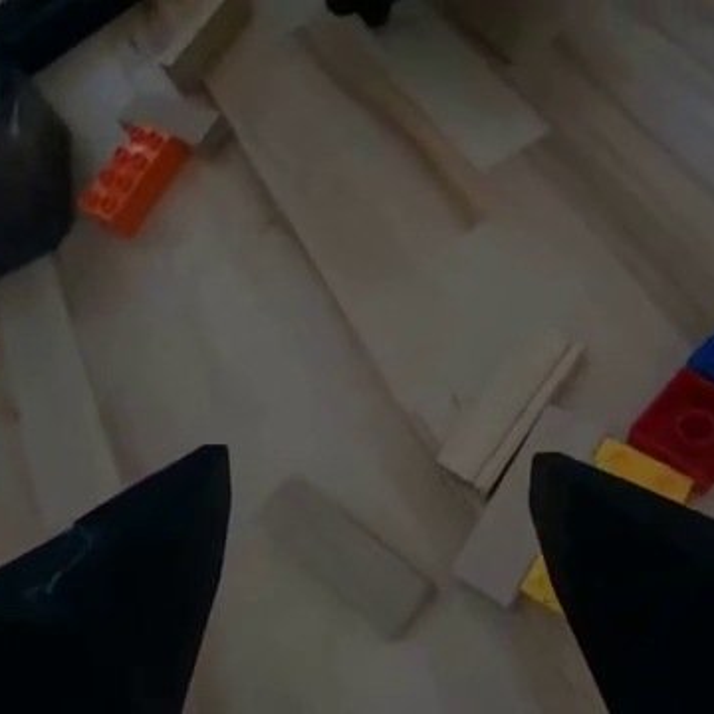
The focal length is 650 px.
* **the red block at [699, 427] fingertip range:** 16.9 cm
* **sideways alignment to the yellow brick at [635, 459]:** Right by 10.0 cm
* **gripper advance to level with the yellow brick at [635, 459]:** 10.7 cm
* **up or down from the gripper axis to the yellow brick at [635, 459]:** Down
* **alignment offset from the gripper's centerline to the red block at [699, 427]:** Right by 12.1 cm, then down by 4.6 cm
